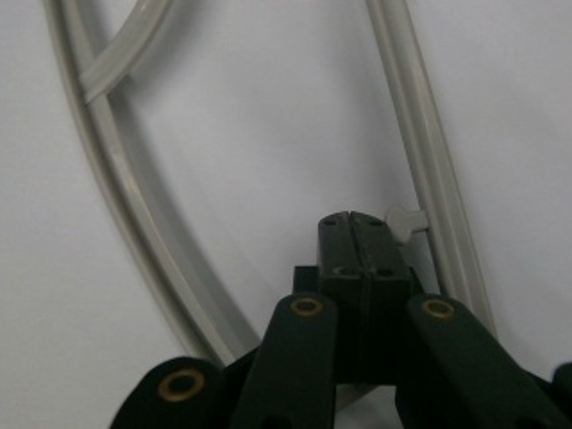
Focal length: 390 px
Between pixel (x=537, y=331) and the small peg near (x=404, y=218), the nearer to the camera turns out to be the small peg near (x=404, y=218).
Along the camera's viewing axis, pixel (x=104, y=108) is 124 mm out.
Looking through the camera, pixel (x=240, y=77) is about 125 mm away.
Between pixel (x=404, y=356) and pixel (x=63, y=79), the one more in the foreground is pixel (x=404, y=356).
